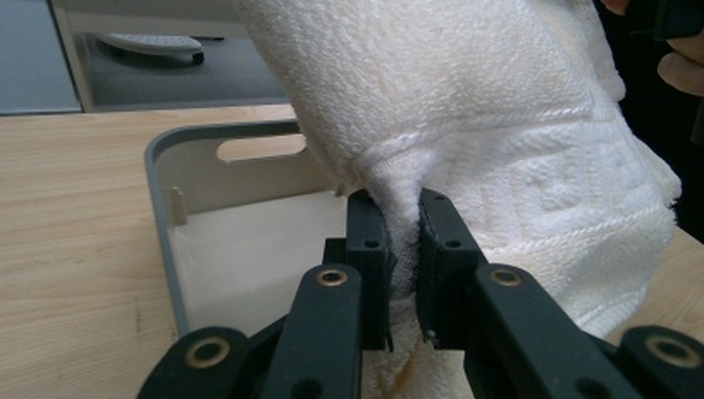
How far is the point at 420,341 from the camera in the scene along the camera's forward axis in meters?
0.092

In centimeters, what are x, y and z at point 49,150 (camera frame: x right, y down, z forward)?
(-29.6, -4.8, 36.3)

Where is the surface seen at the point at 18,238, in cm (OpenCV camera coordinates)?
(-25.8, 3.0, 28.8)

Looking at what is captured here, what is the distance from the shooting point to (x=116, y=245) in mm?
302

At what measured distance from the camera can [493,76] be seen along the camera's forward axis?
0.345 ft

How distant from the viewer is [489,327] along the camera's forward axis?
6.2 centimetres

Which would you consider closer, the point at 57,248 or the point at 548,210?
the point at 548,210

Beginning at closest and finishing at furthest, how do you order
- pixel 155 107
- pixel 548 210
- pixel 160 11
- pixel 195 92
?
pixel 548 210, pixel 160 11, pixel 155 107, pixel 195 92

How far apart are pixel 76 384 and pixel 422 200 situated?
25.1 cm

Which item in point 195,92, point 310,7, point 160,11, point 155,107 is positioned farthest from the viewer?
point 195,92

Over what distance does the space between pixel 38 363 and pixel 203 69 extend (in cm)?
173.3

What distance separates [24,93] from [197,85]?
605 mm

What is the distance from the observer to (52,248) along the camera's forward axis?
288 millimetres

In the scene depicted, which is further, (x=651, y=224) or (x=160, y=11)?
(x=160, y=11)

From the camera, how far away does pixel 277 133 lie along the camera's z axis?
33.3 cm

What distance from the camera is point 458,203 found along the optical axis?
0.108 metres

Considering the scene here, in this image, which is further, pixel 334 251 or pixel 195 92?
pixel 195 92

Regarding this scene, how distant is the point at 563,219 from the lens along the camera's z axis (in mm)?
112

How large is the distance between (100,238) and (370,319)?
30.7 cm

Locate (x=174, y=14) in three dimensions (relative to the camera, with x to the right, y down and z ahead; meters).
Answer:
(-0.575, -0.601, 1.200)

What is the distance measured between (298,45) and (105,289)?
0.271 meters

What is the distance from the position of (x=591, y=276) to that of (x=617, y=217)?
21 millimetres

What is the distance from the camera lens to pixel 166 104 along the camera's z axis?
1.462 meters
